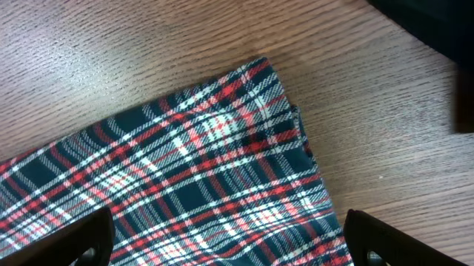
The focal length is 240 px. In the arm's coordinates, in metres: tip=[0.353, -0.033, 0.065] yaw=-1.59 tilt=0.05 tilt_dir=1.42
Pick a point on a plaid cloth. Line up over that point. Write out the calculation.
Plaid cloth: at (196, 163)
Where the gripper would land: (239, 151)
Gap right in the picture ≈ -0.029 m
Gap up in the picture ≈ -0.017 m
Picture right, in the arm's axes = (cos(yaw), sin(yaw)) = (cos(-1.59), sin(-1.59)) = (-0.019, -1.000)
Picture up, in the arm's axes = (-sin(yaw), cos(yaw)) = (1.000, -0.019)
Move = gap right × picture right + gap up × picture up = -0.029 × (-0.019, -1.000) + (-0.017) × (1.000, -0.019) = (-0.016, 0.029) m
Target = tip + move = (0.353, -0.033) + (-0.016, 0.029) = (0.337, -0.004) m
Distance to move = √((-0.016)² + 0.029²) = 0.033 m
Already lined up (within 0.02 m)? 0.033 ≥ 0.02, so no
